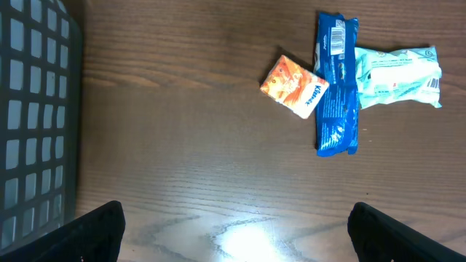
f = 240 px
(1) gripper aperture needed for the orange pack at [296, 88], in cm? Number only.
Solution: 4.9
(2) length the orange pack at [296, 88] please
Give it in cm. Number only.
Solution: 7.2
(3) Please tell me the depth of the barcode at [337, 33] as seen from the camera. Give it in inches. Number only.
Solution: 11.6
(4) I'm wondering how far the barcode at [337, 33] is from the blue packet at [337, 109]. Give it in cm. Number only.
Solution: 9.5
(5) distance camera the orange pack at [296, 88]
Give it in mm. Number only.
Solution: 298
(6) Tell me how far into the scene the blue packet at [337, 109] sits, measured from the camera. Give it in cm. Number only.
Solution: 29.7
